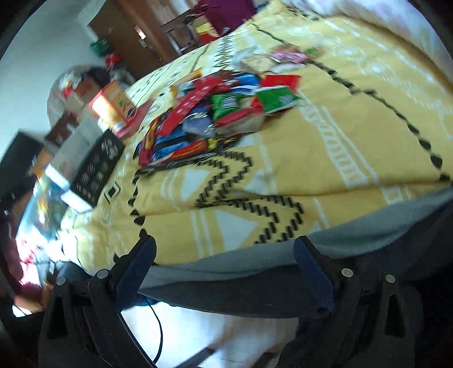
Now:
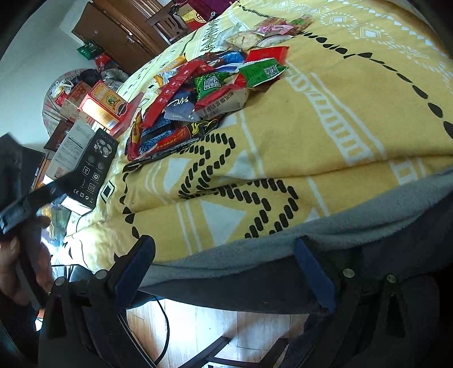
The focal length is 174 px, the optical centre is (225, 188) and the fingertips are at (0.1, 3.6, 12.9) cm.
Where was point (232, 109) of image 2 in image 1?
[249, 130]
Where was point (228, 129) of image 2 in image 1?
[246, 149]
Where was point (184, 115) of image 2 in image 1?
[200, 129]
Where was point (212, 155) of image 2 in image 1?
[230, 170]
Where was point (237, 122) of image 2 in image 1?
[254, 143]
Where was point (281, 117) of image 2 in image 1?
[293, 144]
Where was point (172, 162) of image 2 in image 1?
[190, 172]
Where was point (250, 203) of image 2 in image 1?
[261, 216]
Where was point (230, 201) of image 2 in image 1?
[243, 212]
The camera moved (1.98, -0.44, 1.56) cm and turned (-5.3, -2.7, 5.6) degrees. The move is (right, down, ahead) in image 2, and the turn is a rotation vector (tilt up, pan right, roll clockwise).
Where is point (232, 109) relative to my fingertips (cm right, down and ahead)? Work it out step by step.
In image 1: (249, 130)
Lens distortion: small
Without the rotation = (249, 130) rotated by (5.3, 2.7, -5.6) degrees = (252, 108)
Shift in x = 252 - 232 = 20 px
Pixels from centre = 252 - 225 = 27 px
Depth = (focal length * move right - pixels from centre * move ahead) / shift = (174 * 1.98 - 27 * 1.56) / 20 = (344.52 - 42.12) / 20 = 302.4 / 20 = 15.1 cm
Right of the camera ≈ 0.6 cm
Down from the camera ≈ -7.5 cm
Offset = (right, down, depth) - fingertips = (0.6, -7.5, 15.1) - (0.1, 3.6, 12.9) = (0.5, -11.1, 2.2) cm
Between the fingers? no
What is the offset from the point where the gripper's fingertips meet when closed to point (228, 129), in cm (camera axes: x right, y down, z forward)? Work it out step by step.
In image 1: (246, 149)
Lens distortion: small
Without the rotation = (246, 149) rotated by (5.3, 2.7, -5.6) degrees = (250, 129)
Shift in x = 250 - 228 = 22 px
Pixels from centre = 250 - 225 = 25 px
Depth = (focal length * move right - pixels from centre * move ahead) / shift = (174 * 1.98 - 25 * 1.56) / 22 = (344.52 - 39) / 22 = 305.52 / 22 = 13.9 cm
Right of the camera ≈ 0.2 cm
Down from the camera ≈ -4.9 cm
Offset = (right, down, depth) - fingertips = (0.2, -4.9, 13.9) - (0.1, 3.6, 12.9) = (0.1, -8.5, 1.0) cm
Between the fingers? no
